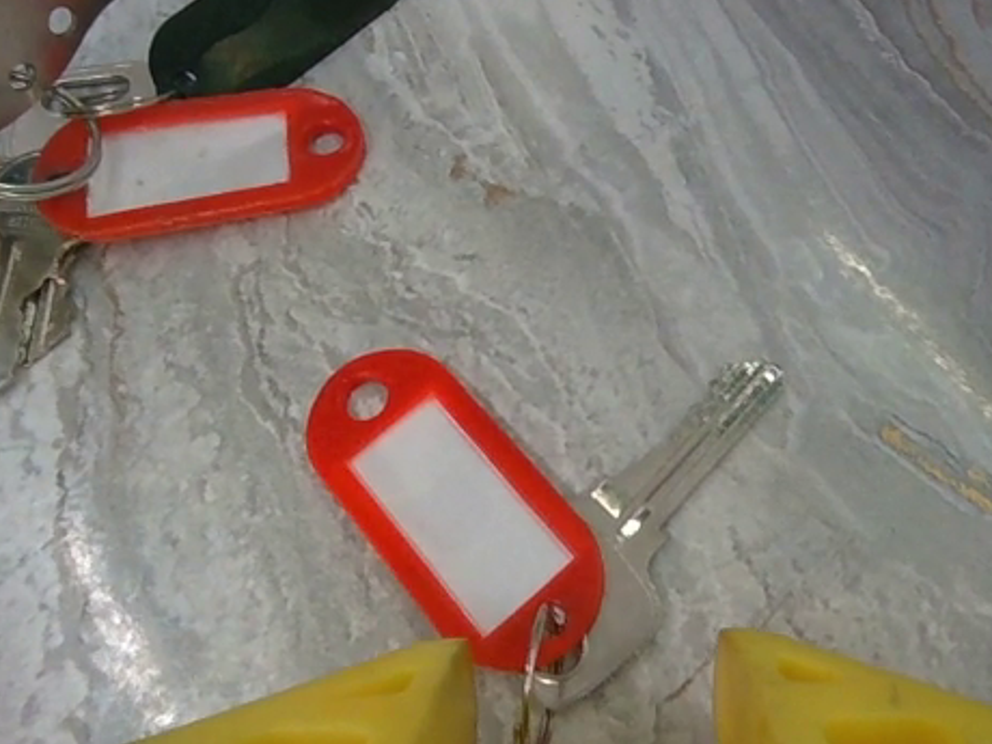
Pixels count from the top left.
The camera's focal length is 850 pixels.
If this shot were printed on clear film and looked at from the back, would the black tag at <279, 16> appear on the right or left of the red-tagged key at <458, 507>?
Right.

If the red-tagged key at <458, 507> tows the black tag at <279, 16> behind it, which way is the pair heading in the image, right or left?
Right.

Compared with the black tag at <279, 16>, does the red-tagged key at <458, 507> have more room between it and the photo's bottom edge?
No.

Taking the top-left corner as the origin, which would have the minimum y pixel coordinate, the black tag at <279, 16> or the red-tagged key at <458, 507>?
The black tag.

